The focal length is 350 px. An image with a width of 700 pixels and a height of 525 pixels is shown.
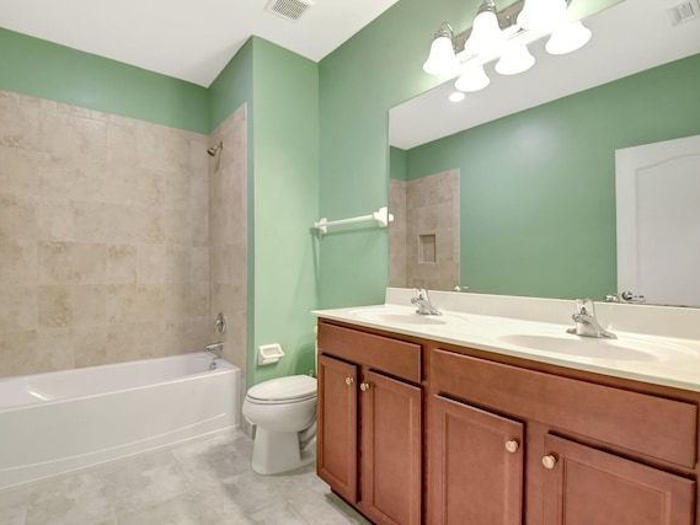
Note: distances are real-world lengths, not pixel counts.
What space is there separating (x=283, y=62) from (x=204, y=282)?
1.76m

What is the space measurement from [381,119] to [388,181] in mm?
365

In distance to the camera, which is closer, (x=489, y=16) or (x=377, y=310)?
(x=489, y=16)

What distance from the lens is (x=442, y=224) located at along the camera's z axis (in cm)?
179

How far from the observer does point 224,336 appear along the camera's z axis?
2582 mm

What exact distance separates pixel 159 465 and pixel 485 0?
109 inches

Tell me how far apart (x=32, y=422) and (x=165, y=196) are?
5.40ft

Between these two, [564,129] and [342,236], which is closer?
[564,129]

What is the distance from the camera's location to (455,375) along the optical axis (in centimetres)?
111

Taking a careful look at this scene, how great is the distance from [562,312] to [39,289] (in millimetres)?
2956

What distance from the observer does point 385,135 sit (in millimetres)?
2025

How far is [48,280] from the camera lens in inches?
89.4

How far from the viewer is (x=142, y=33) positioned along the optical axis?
2.20 meters

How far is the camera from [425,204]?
1.87 metres

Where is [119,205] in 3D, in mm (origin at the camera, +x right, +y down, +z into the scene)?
(-1674, -412, 2521)

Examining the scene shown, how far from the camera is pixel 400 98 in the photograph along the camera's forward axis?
193cm

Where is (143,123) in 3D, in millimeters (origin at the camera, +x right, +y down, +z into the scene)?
(-1555, -1045, 2610)

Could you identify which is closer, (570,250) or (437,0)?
(570,250)

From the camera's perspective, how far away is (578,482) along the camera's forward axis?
85cm

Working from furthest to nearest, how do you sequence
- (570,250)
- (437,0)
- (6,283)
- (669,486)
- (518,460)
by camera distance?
(6,283) > (437,0) > (570,250) > (518,460) > (669,486)

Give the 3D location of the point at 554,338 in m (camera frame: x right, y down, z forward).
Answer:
(0.66, 0.25, 1.17)

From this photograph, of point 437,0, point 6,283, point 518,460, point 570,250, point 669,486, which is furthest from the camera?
point 6,283

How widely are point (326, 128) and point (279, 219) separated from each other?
2.37ft
